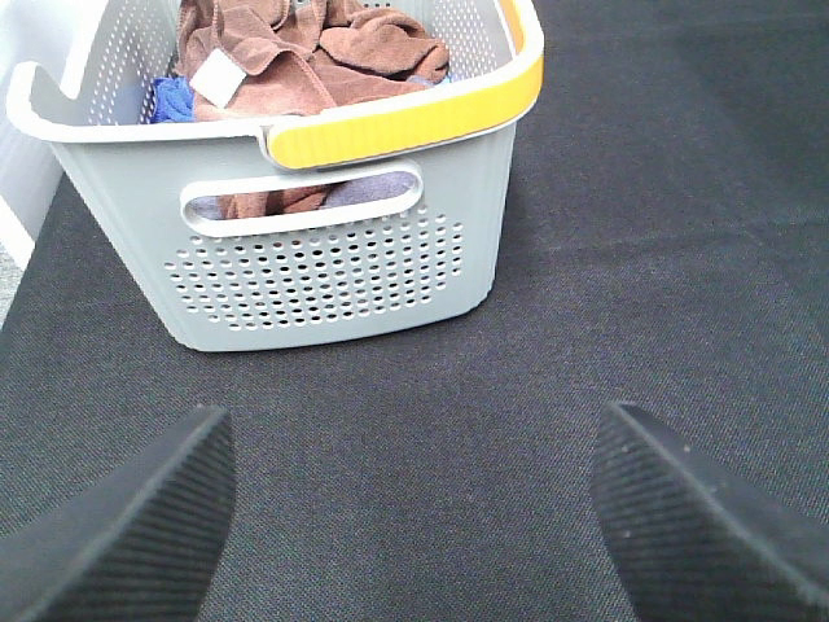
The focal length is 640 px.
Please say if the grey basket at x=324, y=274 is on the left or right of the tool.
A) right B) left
B
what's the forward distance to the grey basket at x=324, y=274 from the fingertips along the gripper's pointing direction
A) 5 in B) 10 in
B
